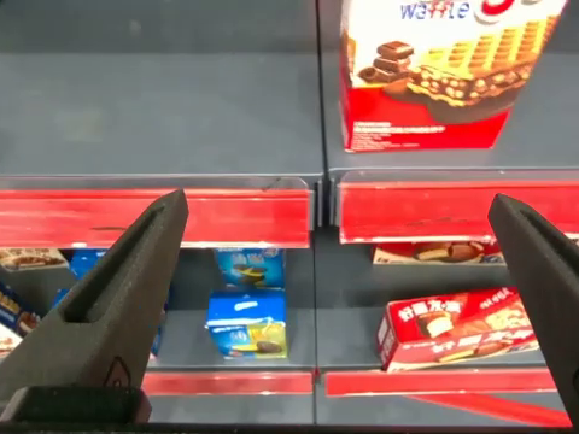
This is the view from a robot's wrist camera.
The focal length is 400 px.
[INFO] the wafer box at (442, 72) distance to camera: 8.0 inches.
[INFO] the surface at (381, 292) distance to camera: 24.0 inches.
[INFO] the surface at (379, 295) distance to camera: 23.9 inches.
